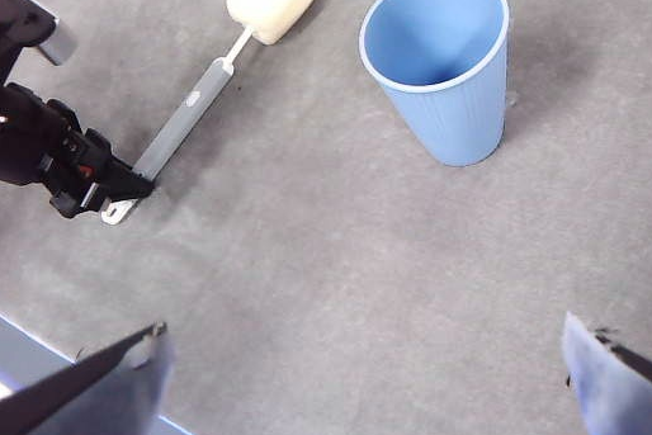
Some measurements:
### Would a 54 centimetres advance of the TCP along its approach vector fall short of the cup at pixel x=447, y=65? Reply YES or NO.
NO.

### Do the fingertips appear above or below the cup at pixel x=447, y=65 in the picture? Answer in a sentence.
The fingertips appear below the cup at pixel x=447, y=65 in the picture.

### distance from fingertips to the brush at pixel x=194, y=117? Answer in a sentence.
From the fingertips, the distance to the brush at pixel x=194, y=117 comes to 410 millimetres.

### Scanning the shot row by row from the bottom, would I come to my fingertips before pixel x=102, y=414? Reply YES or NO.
NO.

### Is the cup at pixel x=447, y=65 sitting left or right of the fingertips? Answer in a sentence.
From the hand's current position, the cup at pixel x=447, y=65 is to the right.

